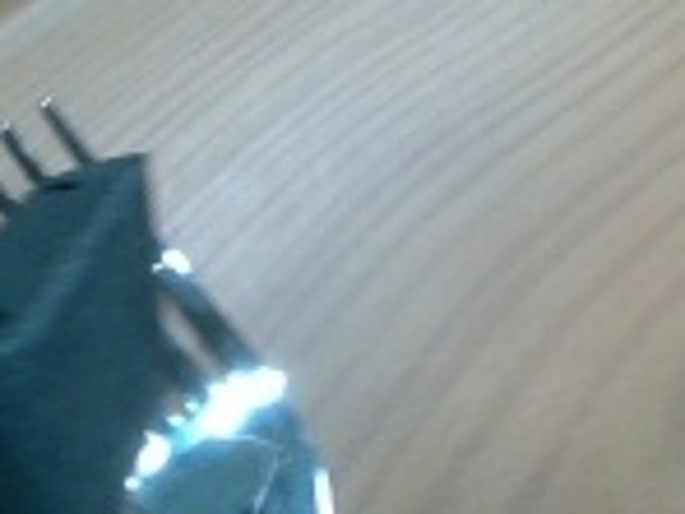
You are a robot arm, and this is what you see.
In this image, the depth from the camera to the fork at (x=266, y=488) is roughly 5.1 inches.
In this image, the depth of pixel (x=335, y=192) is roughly 5.7 inches.
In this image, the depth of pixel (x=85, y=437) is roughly 3.5 inches.
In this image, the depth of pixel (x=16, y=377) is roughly 3.0 inches.
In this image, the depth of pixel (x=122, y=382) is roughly 3.9 inches.
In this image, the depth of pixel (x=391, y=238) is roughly 5.6 inches.
